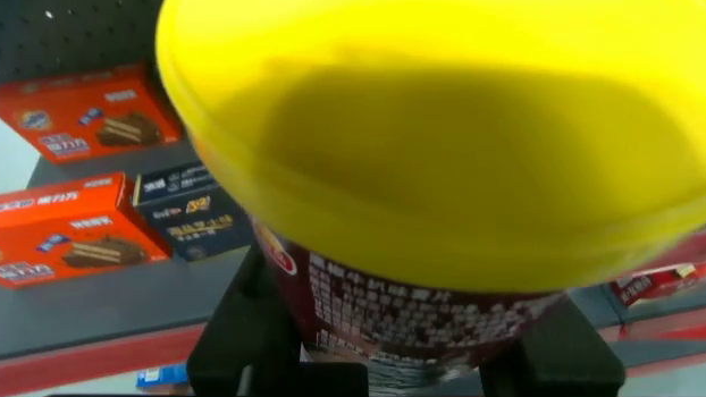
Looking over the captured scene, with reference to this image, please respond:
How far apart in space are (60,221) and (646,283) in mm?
836

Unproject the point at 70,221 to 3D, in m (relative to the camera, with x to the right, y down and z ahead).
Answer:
(-0.245, 0.020, 0.320)

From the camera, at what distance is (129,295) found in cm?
37.5

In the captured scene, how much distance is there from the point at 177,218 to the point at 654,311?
2.730 feet

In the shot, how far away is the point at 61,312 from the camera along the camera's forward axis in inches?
14.53

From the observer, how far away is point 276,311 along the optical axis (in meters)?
0.07

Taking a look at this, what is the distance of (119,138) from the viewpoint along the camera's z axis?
1.540ft

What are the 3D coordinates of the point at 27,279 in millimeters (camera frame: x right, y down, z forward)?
(-337, 84, 378)

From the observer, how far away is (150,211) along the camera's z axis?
313mm

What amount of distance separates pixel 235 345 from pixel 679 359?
1303 mm

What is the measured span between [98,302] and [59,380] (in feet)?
0.27

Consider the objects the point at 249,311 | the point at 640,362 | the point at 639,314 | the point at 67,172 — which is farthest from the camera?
the point at 640,362

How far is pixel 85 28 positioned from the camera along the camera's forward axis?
0.40 m

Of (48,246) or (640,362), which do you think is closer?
(48,246)

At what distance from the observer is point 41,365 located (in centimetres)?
35.0

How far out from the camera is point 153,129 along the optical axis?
46.8cm

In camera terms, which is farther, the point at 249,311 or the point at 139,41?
the point at 139,41
